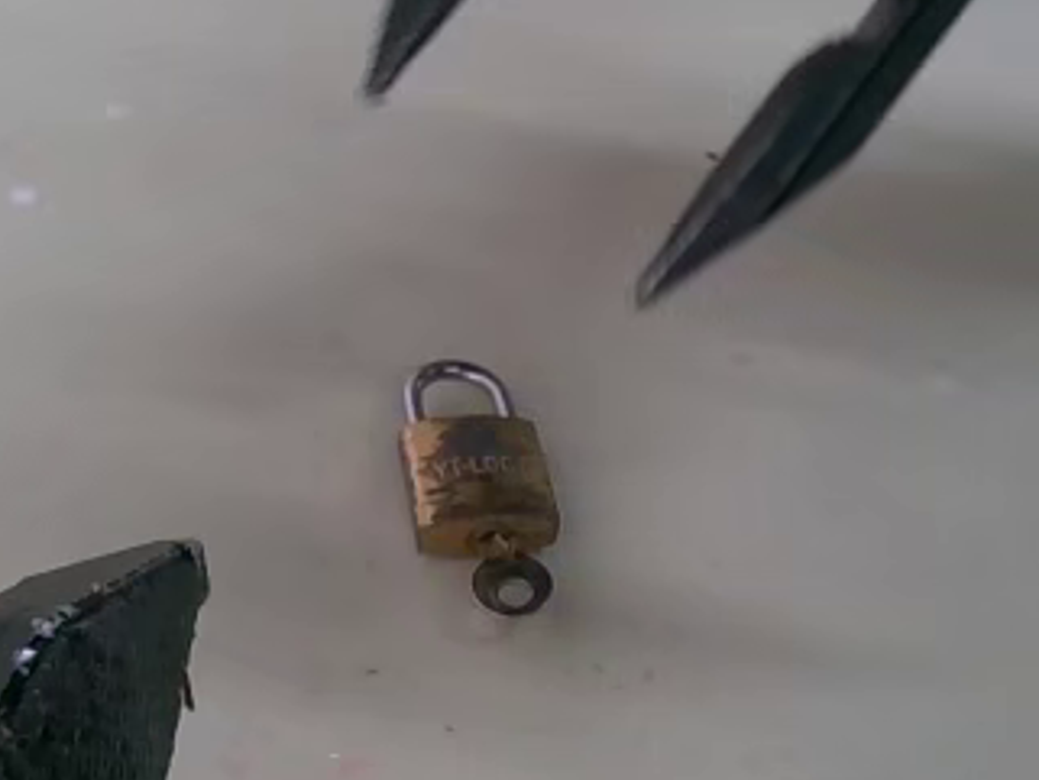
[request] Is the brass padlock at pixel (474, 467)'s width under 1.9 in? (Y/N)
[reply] Y.
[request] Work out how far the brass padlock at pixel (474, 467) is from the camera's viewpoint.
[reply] In this image, the depth of the brass padlock at pixel (474, 467) is roughly 0.200 m.
